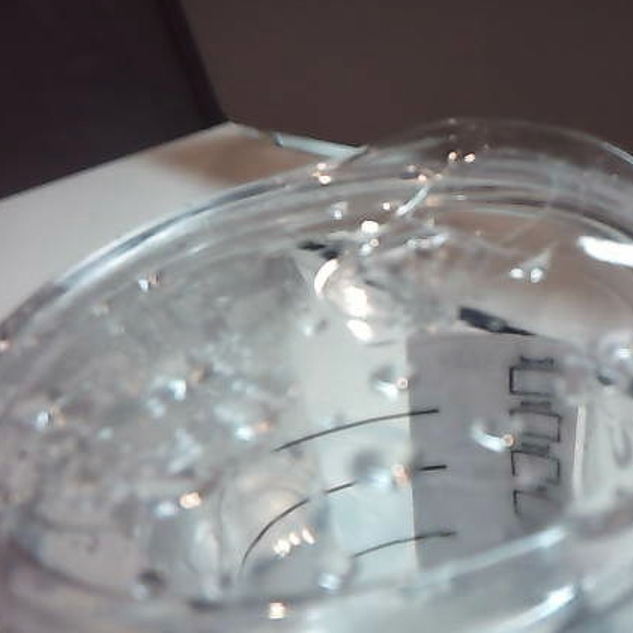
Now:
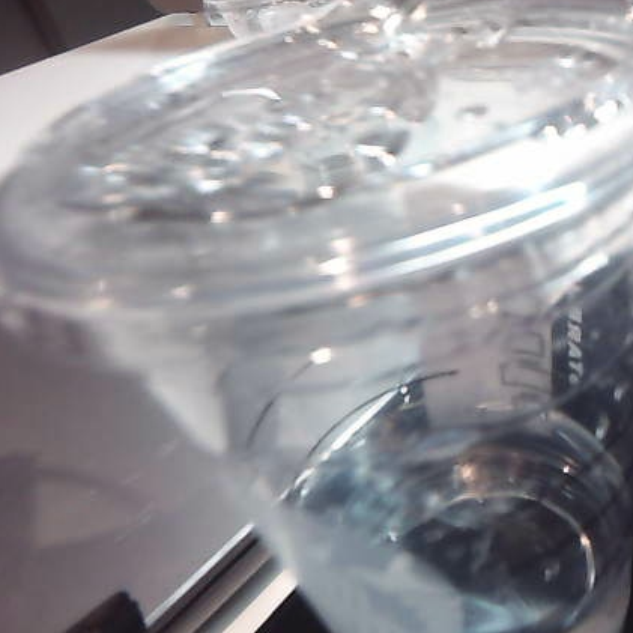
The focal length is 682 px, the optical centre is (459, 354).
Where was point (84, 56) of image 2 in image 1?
[136, 170]
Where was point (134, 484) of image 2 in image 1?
out of view
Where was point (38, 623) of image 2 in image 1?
out of view
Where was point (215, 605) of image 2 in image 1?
out of view
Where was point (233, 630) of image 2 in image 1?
out of view
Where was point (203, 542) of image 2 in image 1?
out of view
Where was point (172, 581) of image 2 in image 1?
out of view
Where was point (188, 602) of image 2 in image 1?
out of view
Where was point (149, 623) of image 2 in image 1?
on the gripper
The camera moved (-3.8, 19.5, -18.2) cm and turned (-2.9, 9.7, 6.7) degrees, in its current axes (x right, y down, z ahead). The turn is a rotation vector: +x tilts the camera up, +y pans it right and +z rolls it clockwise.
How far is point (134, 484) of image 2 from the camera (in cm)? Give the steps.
In image 1: out of view, so can't triangulate
Depth by eye ≈ 20.1 cm
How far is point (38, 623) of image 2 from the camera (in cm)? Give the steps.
In image 1: out of view, so can't triangulate
Depth by eye ≈ 16.8 cm
